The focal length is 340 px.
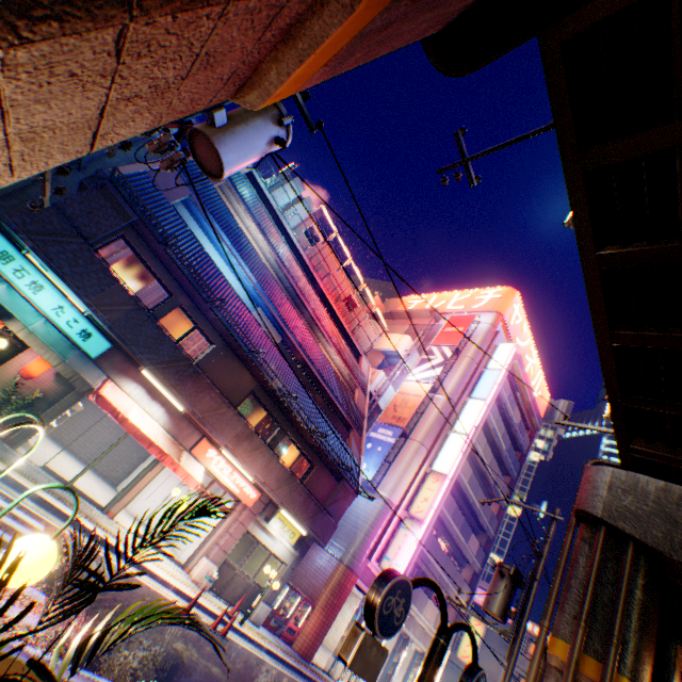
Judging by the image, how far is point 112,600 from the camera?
7.96 meters

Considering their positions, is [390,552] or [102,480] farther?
[390,552]

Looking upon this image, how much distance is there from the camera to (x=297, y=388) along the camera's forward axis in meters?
16.7

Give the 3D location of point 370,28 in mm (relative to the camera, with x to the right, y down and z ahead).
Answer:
(180, -1926, 2100)

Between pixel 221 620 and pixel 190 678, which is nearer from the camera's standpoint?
pixel 190 678

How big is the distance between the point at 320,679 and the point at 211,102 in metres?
22.6

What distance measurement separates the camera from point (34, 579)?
2.04 meters

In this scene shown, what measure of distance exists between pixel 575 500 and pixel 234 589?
46.7ft

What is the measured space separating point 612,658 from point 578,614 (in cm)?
77

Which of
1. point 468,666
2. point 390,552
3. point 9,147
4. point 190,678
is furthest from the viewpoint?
point 390,552

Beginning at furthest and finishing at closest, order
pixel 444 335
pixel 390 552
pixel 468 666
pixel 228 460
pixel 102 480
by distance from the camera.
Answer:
pixel 444 335, pixel 390 552, pixel 102 480, pixel 228 460, pixel 468 666

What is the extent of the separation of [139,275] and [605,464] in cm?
1688

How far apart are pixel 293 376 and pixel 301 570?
12780mm

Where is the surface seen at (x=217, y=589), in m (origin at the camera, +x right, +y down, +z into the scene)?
(-5.26, 10.64, 14.58)

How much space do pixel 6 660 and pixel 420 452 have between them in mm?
22196

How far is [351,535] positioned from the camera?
68.4 ft

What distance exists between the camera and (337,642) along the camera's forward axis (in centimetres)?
2895

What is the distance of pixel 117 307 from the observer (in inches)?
436

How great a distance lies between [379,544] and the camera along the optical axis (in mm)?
20547

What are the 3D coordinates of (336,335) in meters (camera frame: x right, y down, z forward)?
(-0.33, -0.40, 23.53)

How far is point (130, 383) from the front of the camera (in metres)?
12.3

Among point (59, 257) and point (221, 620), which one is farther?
point (221, 620)

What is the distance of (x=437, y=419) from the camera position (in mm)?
25266
